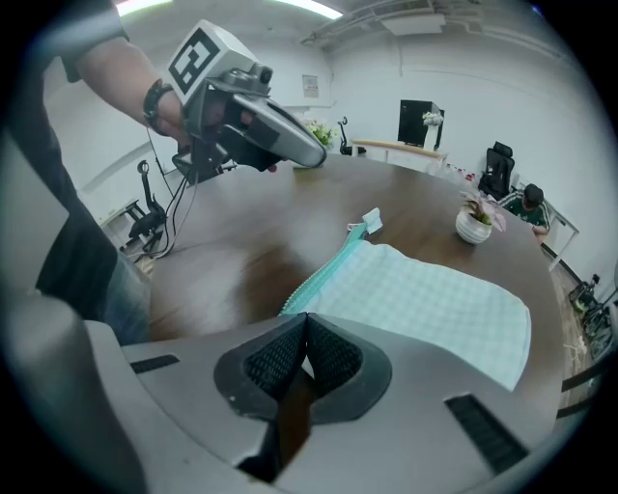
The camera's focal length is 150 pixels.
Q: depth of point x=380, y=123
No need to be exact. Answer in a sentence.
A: Its depth is about 235 centimeters.
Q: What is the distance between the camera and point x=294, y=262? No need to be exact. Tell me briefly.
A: About 19 centimeters.
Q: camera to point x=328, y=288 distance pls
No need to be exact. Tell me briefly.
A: About 15 centimeters.
